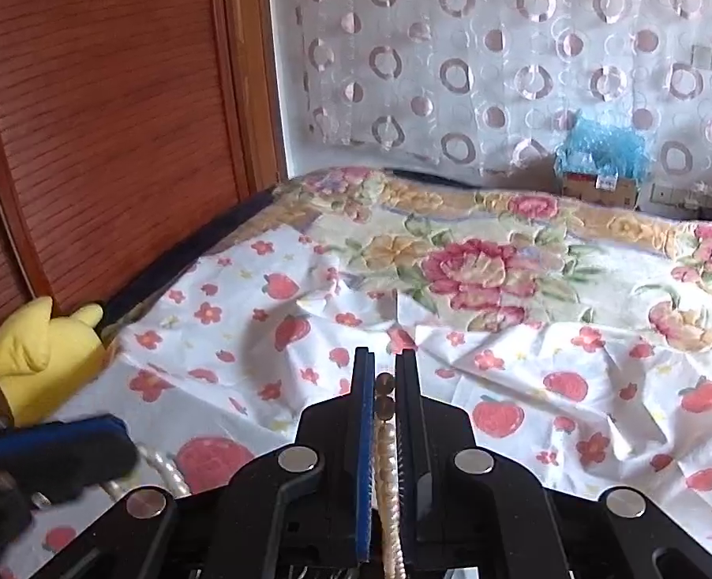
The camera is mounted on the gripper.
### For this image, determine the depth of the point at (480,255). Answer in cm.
112.6 cm, roughly.

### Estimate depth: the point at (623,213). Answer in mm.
1156 mm from the camera.

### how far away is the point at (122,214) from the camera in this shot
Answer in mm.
Maybe 1017 mm.

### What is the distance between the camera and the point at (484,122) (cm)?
Its depth is about 189.8 cm.

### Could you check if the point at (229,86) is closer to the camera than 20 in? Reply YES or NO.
NO

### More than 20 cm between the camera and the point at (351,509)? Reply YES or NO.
NO

